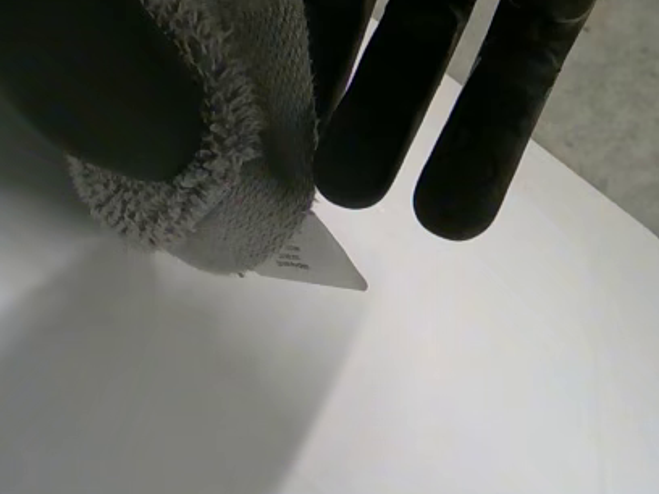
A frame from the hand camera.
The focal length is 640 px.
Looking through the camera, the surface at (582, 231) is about 53.3 centimetres away.
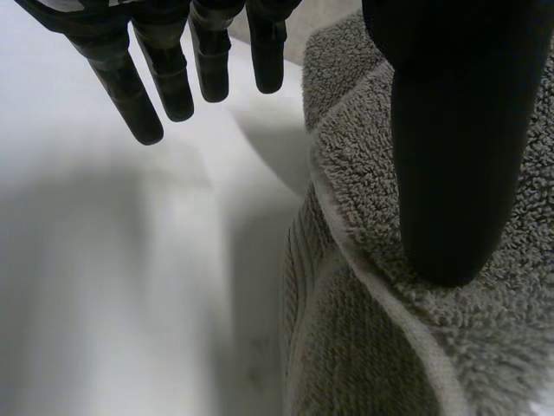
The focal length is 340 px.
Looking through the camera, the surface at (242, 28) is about 67.9 centimetres away.
